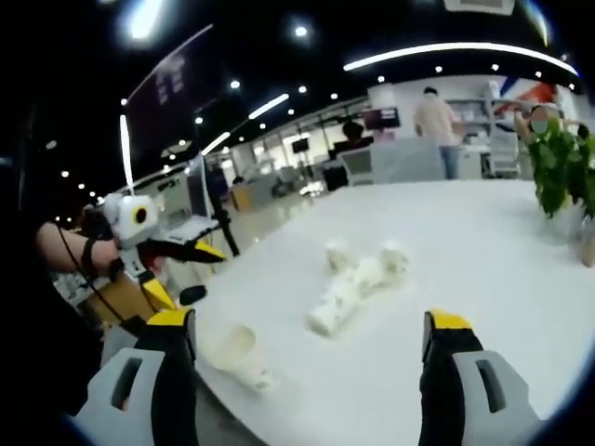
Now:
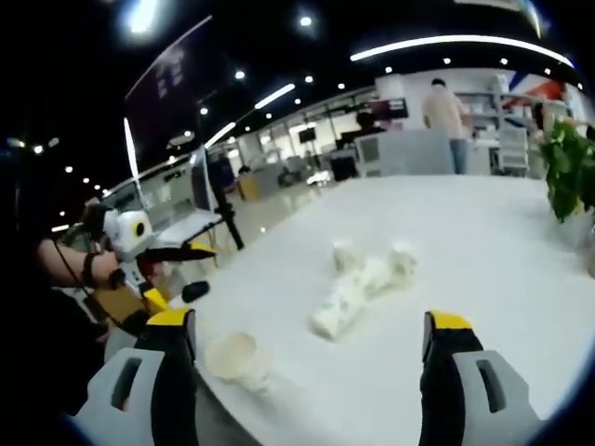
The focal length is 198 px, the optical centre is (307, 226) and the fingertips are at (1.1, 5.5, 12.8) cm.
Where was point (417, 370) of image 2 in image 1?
[417, 370]
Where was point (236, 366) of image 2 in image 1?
[236, 357]
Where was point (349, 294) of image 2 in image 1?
[343, 292]
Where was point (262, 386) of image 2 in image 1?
[261, 380]
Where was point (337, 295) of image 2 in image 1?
[332, 293]
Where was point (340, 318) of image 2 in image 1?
[336, 314]
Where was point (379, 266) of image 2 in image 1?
[372, 265]
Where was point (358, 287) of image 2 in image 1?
[352, 285]
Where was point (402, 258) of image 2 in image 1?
[393, 257]
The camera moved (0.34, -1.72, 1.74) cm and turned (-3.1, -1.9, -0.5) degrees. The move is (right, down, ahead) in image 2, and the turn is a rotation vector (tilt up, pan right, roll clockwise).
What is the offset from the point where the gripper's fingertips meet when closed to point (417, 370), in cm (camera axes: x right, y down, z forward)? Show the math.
Same point in image 1: (417, 370)
Lens distortion: too large to triangulate
Depth: about 17.6 cm
Right of the camera: about 14.4 cm
Down from the camera: about 18.9 cm
Offset = (right, down, depth) - fingertips = (14.4, 18.9, 17.6) - (1.1, 5.5, 12.8) = (13.3, 13.4, 4.8) cm
Would the fingertips close on that exact spot? no
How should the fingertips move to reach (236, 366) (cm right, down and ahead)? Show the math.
Same point in image 1: (236, 357)
Lens distortion: too large to triangulate
Depth: about 16.3 cm
Right of the camera: about -7.7 cm
Down from the camera: about 15.2 cm
Offset = (right, down, depth) - fingertips = (-7.7, 15.2, 16.3) - (1.1, 5.5, 12.8) = (-8.8, 9.7, 3.5) cm
Would the fingertips close on that exact spot? no
